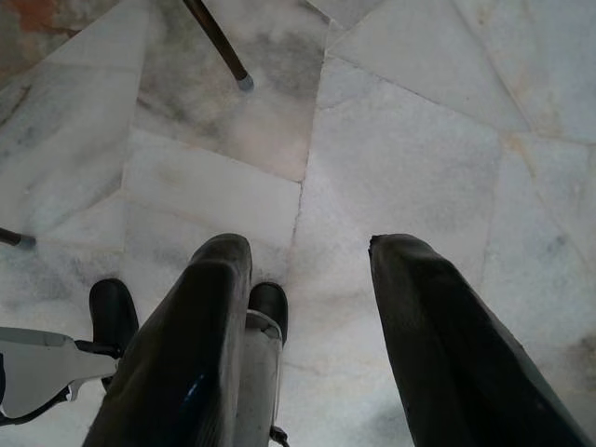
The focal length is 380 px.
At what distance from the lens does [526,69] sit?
0.641 metres

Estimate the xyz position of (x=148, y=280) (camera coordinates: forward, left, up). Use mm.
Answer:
(640, 251, -107)

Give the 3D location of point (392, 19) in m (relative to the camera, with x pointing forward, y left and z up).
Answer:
(0.646, -0.167, 0.344)

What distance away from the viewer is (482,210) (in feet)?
2.086

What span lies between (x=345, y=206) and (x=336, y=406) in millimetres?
338

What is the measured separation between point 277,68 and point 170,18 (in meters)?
0.208

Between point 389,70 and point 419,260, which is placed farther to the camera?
point 389,70

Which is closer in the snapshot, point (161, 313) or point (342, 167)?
point (161, 313)

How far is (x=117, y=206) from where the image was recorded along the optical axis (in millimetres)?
646

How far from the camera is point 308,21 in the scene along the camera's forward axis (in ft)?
2.122

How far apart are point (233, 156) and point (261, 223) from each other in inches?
4.90

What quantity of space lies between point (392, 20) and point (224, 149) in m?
0.365

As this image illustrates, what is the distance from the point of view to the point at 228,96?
0.647m

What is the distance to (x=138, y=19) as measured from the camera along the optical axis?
0.655 meters

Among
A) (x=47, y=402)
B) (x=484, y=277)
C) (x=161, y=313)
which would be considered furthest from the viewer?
(x=484, y=277)

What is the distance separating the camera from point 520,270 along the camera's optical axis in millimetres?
632

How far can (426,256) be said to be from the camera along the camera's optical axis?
0.078m

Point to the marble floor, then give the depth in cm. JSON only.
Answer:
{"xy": [419, 140], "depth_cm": 64.0}
